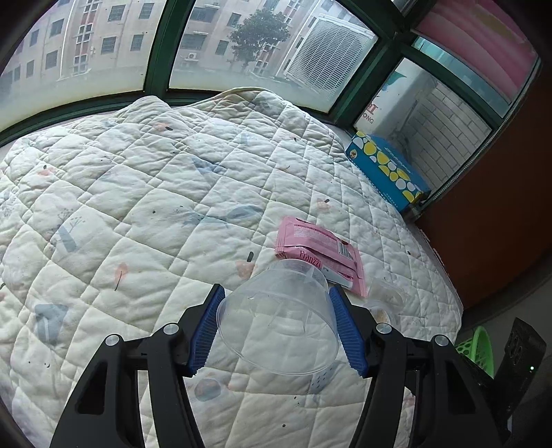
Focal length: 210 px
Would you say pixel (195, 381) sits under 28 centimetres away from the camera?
yep
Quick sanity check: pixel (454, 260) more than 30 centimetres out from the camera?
yep
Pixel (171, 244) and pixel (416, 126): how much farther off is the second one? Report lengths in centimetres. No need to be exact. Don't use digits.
seventy centimetres
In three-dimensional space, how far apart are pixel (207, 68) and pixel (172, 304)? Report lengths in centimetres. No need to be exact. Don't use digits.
forty-nine centimetres
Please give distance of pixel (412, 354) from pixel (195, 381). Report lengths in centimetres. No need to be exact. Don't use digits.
sixteen centimetres
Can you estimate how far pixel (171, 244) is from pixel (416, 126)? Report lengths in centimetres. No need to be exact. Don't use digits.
one hundred thirty centimetres
